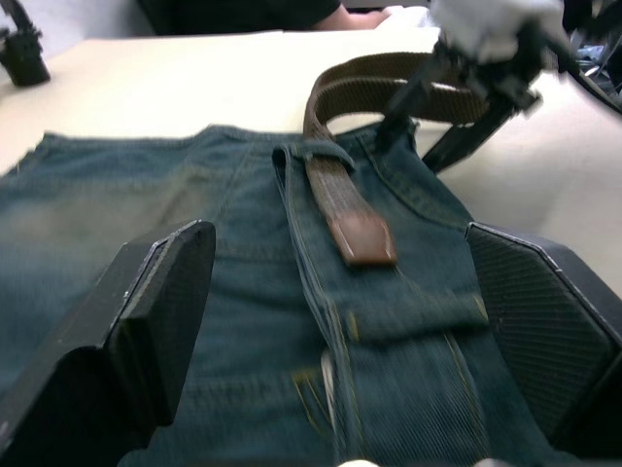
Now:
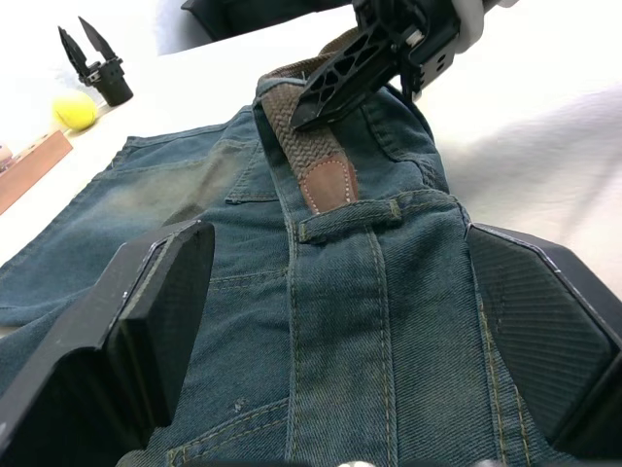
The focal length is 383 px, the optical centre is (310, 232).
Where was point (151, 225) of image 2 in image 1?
[79, 270]
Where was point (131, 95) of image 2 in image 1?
[48, 78]
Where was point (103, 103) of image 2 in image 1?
[6, 81]
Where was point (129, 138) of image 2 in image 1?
[47, 136]
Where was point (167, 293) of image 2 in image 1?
on the gripper
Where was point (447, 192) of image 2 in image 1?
hidden
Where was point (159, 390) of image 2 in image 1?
on the gripper
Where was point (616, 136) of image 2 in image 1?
out of view
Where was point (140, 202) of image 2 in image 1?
[62, 233]
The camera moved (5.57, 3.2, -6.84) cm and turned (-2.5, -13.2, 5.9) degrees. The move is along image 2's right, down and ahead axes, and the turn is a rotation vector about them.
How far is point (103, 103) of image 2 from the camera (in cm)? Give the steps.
In image 1: (6, 81)
Lens distortion: small
Corrected for the turn = (6, 81) rotated by (2.5, 13.2, -5.9) degrees = (114, 108)
Parallax in x = 114 − 103 = 11 px
Pixels from centre = 114 − 310 = -196 px
Depth = (focal length × move right − pixels from centre × move ahead) ÷ parallax = (383 × 5.57 − (-196) × (-6.84)) ÷ 11 = (2133.31 − 1340.64) ÷ 11 = 792.67 ÷ 11 = 72.1 cm
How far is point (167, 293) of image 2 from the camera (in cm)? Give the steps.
In image 1: it moves with the camera, so can't triangulate
Depth ≈ 6.6 cm
